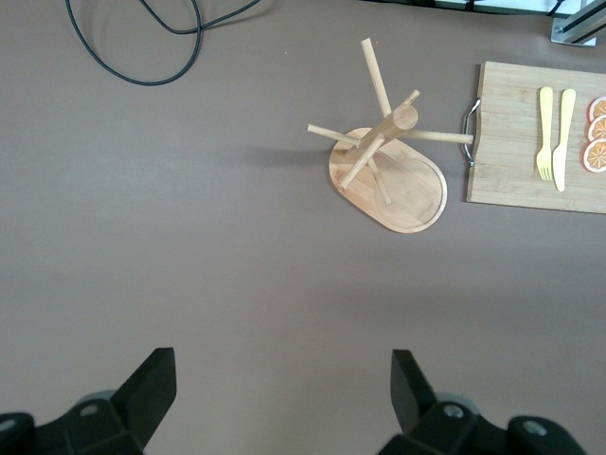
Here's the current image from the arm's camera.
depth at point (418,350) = 26.1 in
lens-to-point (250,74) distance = 24.3 in
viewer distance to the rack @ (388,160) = 24.8 in
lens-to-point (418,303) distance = 25.9 in
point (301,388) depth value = 25.9 in
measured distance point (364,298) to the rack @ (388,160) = 9.6 in
